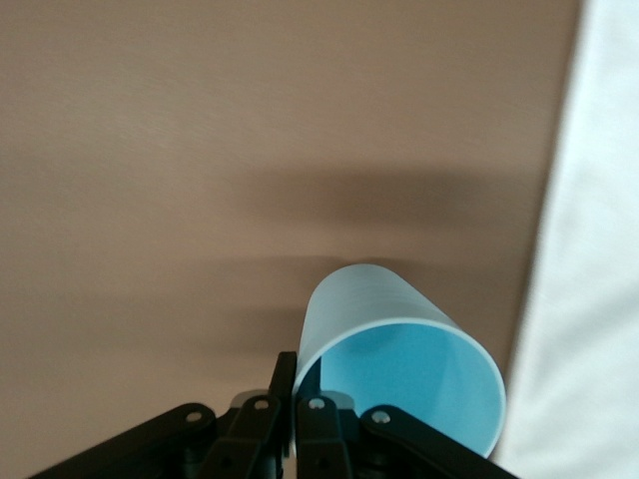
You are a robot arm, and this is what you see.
Input: Say how far point (40, 404) is from point (49, 365). (in centimeters)
Output: 3 cm
Input: Straight-line distance, point (140, 328) to point (425, 158), in centimeters?
Output: 19 cm
Input: Please report the distance between the lens and point (40, 404). (in centimeters)
Output: 23 cm
